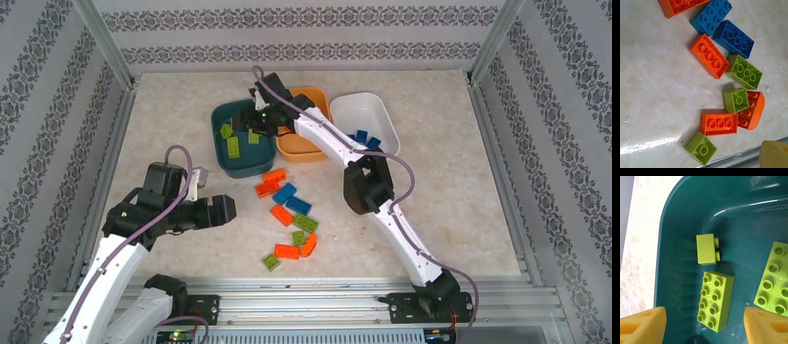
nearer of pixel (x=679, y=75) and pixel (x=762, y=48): pixel (x=679, y=75)
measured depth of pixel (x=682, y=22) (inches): 10.4
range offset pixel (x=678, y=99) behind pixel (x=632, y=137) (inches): 1.4
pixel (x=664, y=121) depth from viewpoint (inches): 10.1
